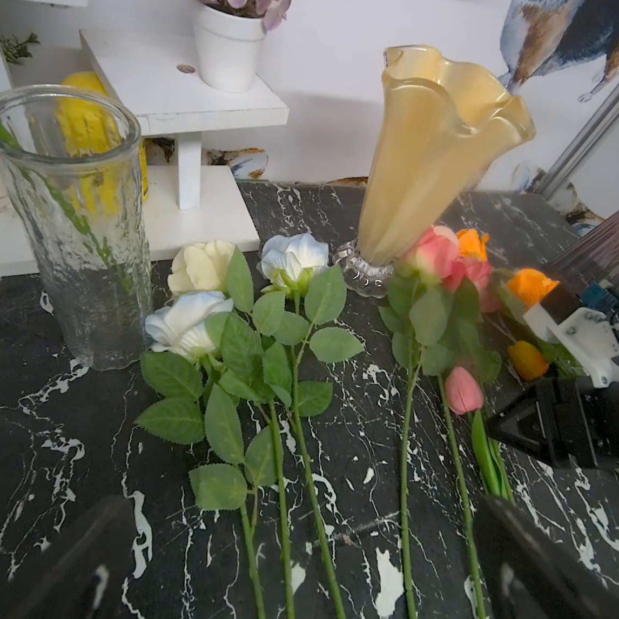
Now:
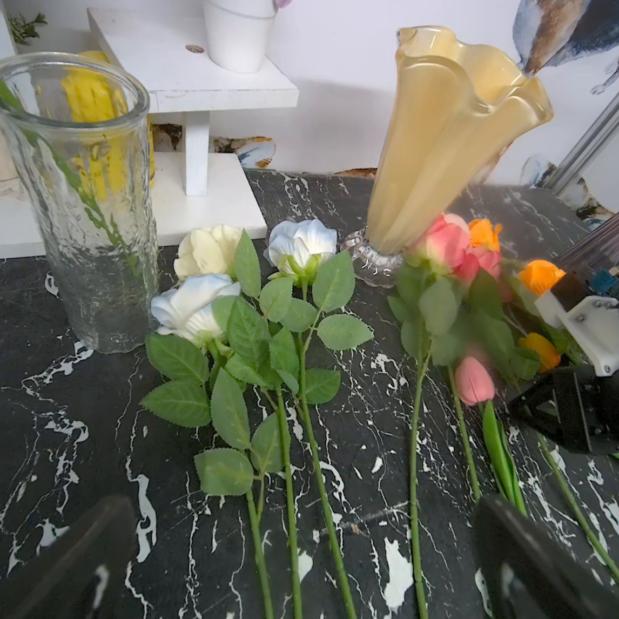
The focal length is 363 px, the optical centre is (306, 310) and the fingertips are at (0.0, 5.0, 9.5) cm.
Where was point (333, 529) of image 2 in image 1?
[325, 540]
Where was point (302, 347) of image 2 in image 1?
[295, 360]
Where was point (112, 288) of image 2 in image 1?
[106, 309]
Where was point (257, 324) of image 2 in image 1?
[250, 339]
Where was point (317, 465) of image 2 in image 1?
[309, 477]
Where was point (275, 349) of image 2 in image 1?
[268, 364]
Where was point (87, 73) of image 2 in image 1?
[79, 103]
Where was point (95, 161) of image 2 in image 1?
[89, 191]
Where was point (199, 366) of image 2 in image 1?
[193, 382]
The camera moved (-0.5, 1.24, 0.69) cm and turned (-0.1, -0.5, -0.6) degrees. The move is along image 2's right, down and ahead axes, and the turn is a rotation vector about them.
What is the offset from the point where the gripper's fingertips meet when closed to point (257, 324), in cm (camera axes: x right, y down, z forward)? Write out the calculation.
In image 1: (250, 339)
Lens distortion: small, but non-square pixels can throw off triangulation
Depth by eye ≈ 33.7 cm
Right of the camera = (x - centre x) · depth / focal length = (257 - 306) · 33.7 / 363 = -4.5 cm
Down from the camera = (y - centre y) · depth / focal length = (324 - 310) · 33.7 / 363 = 1.3 cm
Offset = (right, down, depth) - fingertips = (-4.5, 1.3, 33.7) - (0.0, 5.0, 9.5) = (-4.5, -3.7, 24.2) cm
Would closing now pinch that exact spot? no
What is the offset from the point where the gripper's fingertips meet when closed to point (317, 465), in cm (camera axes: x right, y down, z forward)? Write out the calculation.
In image 1: (309, 477)
Lens distortion: small
Corrected for the turn = (309, 477) rotated by (0.1, 0.5, 0.6) degrees = (310, 476)
Shift in y = 476 - 465 = 11 px
Pixels from centre = 476 - 310 = 166 px
Depth = (focal length · move down - pixels from centre · move ahead) / shift = (363 · 1.24 - 166 · 0.69) / 11 = (450.12 - 114.54) / 11 = 335.58 / 11 = 30.5 cm
Right of the camera ≈ 0.9 cm
Down from the camera ≈ 12.2 cm
Offset = (right, down, depth) - fingertips = (0.9, 12.2, 30.5) - (0.0, 5.0, 9.5) = (0.9, 7.2, 21.0) cm
Would closing now pinch that exact spot? no
